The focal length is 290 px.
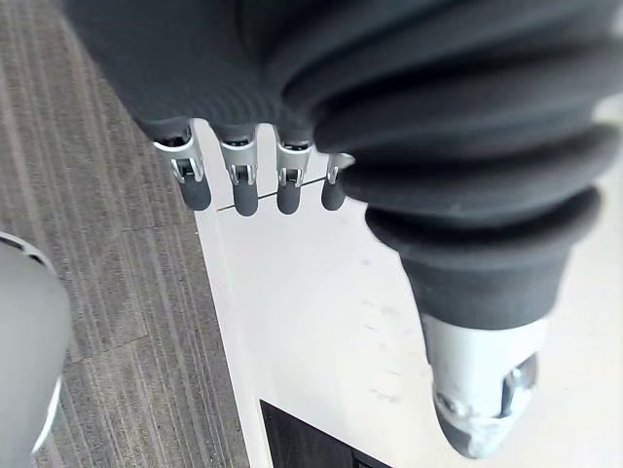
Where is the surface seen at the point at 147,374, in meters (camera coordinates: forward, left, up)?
(0.602, 0.347, -0.270)

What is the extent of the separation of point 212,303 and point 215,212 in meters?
0.223

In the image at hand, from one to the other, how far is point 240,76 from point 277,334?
55.7cm

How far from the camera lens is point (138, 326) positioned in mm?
596

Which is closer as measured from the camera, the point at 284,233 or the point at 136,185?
the point at 284,233

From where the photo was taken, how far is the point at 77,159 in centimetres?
54.2

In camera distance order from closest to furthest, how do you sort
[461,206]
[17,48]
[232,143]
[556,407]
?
1. [461,206]
2. [232,143]
3. [556,407]
4. [17,48]

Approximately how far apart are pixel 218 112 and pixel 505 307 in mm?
86

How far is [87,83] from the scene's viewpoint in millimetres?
551

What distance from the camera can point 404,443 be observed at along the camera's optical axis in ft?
1.269

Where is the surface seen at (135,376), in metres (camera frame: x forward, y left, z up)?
(0.587, 0.362, -0.267)

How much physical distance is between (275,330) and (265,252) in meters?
0.159

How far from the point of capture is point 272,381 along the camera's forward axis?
0.639m

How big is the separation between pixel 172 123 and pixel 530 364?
0.413 feet

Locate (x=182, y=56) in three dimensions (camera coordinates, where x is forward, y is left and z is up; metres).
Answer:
(0.063, 0.029, 0.040)

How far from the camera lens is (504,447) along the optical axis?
11.03 inches

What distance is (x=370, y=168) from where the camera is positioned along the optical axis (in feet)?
0.220

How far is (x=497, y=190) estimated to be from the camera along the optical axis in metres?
0.052

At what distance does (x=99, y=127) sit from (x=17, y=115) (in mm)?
117

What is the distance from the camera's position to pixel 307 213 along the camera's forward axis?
0.430m

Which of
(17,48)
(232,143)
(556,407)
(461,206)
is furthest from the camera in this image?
(17,48)

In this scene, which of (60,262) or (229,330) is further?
(229,330)

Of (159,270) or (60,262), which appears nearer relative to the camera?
(60,262)
